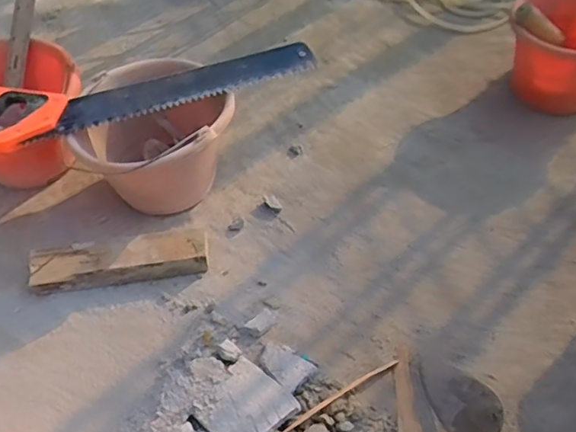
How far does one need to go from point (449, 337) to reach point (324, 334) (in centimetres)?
17.9

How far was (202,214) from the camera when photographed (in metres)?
0.955

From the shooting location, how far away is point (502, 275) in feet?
2.864

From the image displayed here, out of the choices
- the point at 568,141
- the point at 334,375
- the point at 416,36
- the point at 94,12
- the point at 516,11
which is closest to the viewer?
the point at 334,375

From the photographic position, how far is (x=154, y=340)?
0.797m

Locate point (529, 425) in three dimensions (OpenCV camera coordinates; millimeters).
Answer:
(317, 275, 715)

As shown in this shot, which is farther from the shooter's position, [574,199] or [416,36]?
[416,36]

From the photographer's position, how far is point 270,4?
4.351ft

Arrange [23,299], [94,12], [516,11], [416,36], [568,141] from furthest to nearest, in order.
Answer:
[94,12]
[416,36]
[568,141]
[516,11]
[23,299]

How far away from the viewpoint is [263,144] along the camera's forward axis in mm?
1065

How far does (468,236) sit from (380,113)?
0.330 m

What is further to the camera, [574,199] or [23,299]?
[574,199]

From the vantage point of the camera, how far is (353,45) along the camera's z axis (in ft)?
4.043

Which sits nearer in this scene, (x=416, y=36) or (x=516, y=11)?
(x=516, y=11)

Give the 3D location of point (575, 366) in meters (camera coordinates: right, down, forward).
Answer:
(0.404, 0.211, 0.768)

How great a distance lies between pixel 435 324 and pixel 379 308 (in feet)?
0.275

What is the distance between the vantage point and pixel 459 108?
1121 millimetres

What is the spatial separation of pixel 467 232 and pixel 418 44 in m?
0.466

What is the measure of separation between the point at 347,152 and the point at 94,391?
59.3 centimetres

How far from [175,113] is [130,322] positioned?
14.63 inches

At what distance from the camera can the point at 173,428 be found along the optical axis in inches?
26.99

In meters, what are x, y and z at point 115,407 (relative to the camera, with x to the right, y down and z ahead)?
(-0.229, 0.254, 0.735)

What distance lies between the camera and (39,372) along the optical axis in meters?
0.773
